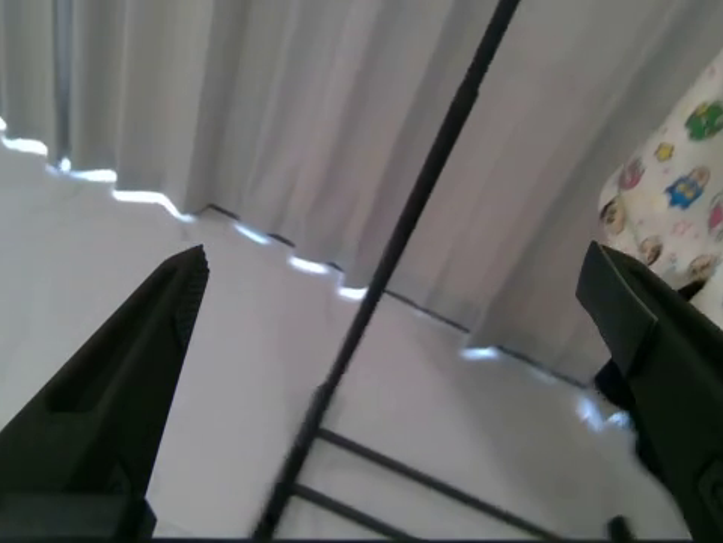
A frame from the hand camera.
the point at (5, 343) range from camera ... 0.92 meters
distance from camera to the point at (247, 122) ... 1.39 meters
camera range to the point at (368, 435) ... 1.08 meters
